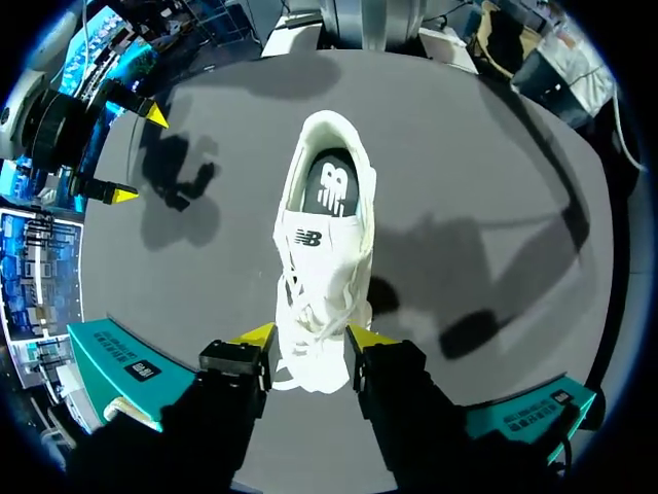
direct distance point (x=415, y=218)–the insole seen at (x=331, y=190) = 0.114 metres
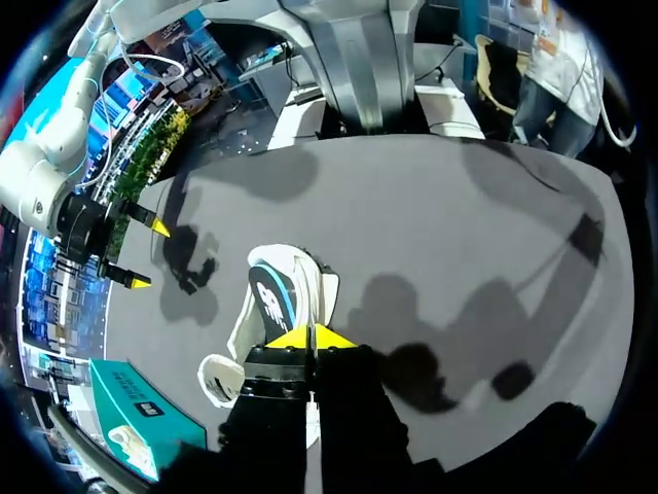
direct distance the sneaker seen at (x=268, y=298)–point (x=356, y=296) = 0.123 metres
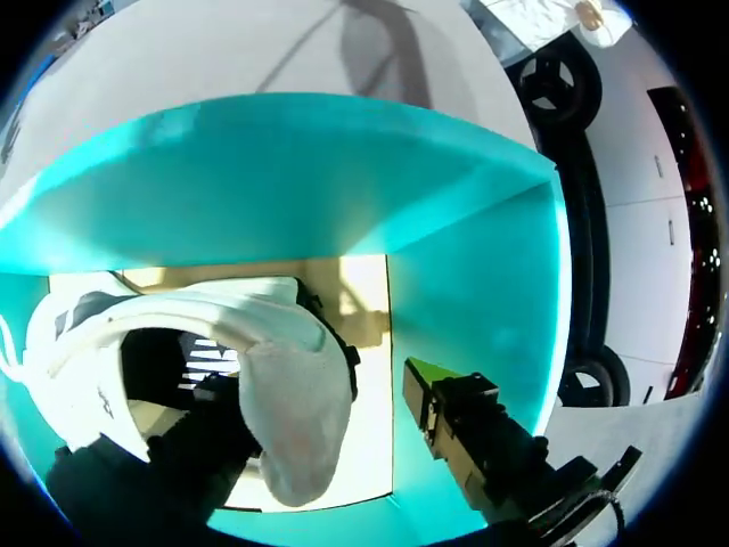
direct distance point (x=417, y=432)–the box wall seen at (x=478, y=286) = 0.122 metres
